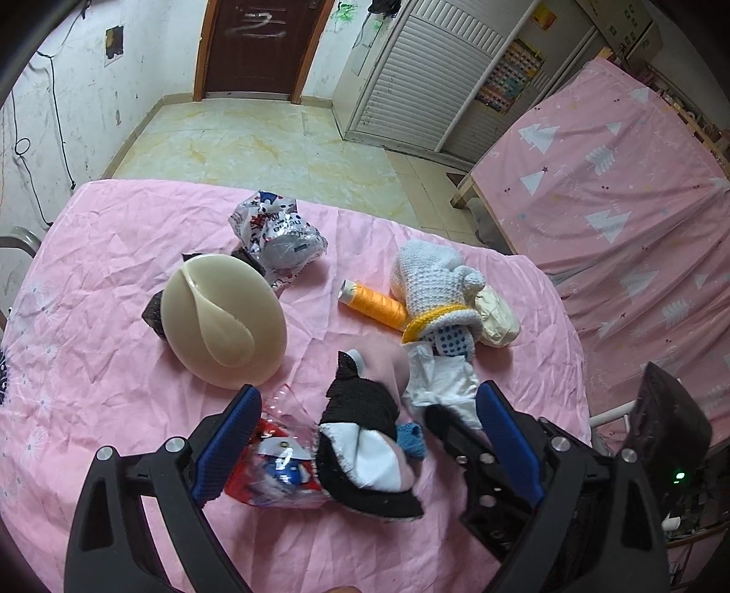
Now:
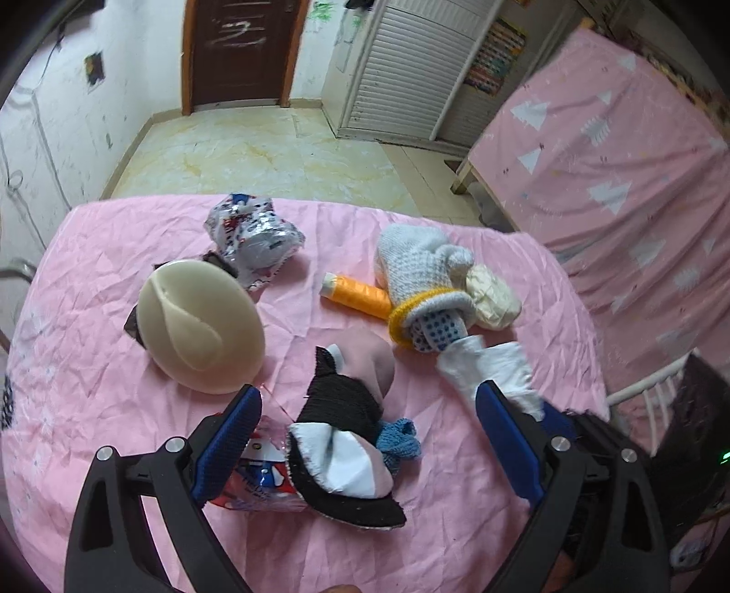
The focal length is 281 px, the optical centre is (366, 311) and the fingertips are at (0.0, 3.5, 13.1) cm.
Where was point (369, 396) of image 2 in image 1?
[390, 399]
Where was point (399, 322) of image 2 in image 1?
[417, 332]
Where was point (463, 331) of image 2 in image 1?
[471, 346]
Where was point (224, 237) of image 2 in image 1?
[249, 234]
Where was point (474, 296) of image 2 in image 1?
[481, 315]
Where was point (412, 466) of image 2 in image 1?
[418, 467]
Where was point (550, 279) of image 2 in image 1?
[546, 303]
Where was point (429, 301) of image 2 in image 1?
[447, 316]
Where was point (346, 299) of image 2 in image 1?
[364, 307]
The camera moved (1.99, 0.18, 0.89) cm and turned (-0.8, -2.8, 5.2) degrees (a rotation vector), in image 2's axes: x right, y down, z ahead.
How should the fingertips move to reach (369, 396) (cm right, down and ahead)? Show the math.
Match in image 1: (390, 399)
Lens distortion: small
Corrected for the turn = (390, 399) rotated by (0.8, 2.8, -5.2) degrees = (411, 392)
Disparity in x = 411 - 369 = 42 px
Pixels from centre = 411 - 366 = 45 px
Depth = (focal length · move right - pixels from centre · move ahead) / disparity = (281 · 1.99 - 45 · 0.89) / 42 = (559.19 - 40.05) / 42 = 519.14 / 42 = 12.4 cm
Right of the camera ≈ 0.1 cm
Down from the camera ≈ 3.9 cm
Offset = (right, down, depth) - fingertips = (0.1, 3.9, 12.4) - (0.0, 3.5, 13.1) = (0.1, 0.4, -0.7) cm
If I closed now, would that point be between the fingertips? yes
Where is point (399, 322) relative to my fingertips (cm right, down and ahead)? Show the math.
Match in image 1: (417, 332)
Lens distortion: small
Corrected for the turn = (417, 332) rotated by (0.8, 2.8, -5.2) degrees = (433, 323)
Disparity in x = 433 - 399 = 34 px
Pixels from centre = 433 - 366 = 67 px
Depth = (focal length · move right - pixels from centre · move ahead) / disparity = (281 · 1.99 - 67 · 0.89) / 34 = (559.19 - 59.63) / 34 = 499.56 / 34 = 14.7 cm
Right of the camera = (x - centre x) · depth / focal length = (399 - 366) · 14.7 / 281 = 1.7 cm
Down from the camera = (y - centre y) · depth / focal length = (322 - 311) · 14.7 / 281 = 0.6 cm
Offset = (right, down, depth) - fingertips = (1.7, 0.6, 14.7) - (0.0, 3.5, 13.1) = (1.7, -2.9, 1.6) cm
If I closed now, would that point be between the fingertips? no
